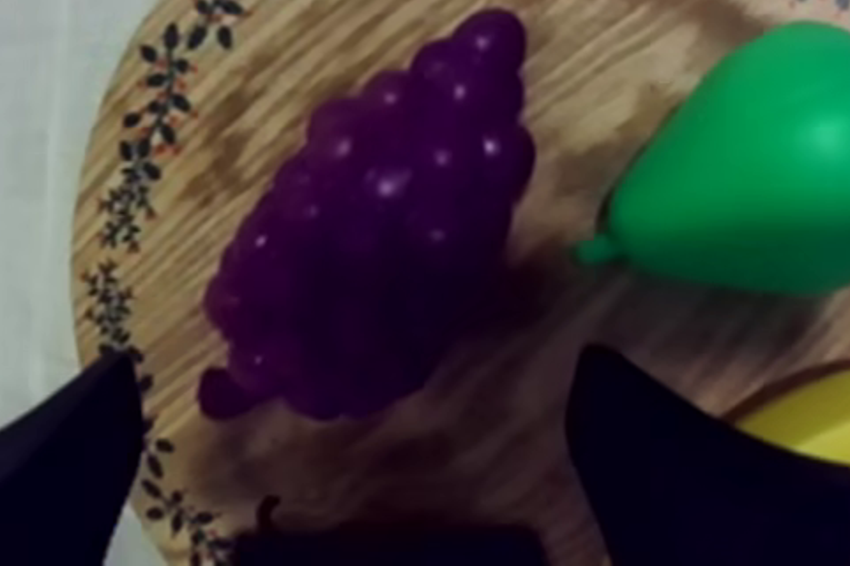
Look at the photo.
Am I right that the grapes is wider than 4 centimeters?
yes
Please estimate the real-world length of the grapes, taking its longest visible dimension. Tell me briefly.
At full length, the grapes measures close to 12.0 centimeters.
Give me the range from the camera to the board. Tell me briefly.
From the lens, the board is about 18.5 centimeters away.
